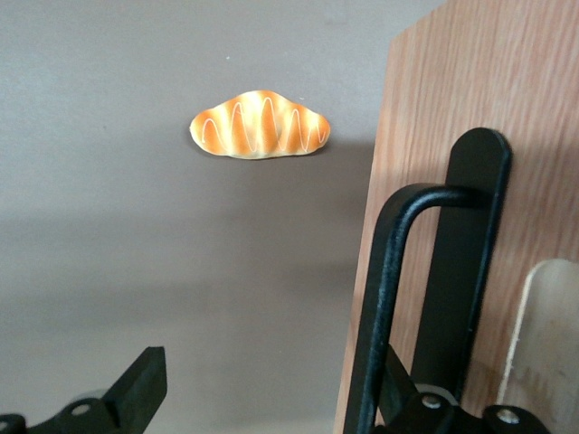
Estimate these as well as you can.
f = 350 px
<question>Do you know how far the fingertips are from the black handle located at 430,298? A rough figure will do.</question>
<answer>approximately 8 cm</answer>
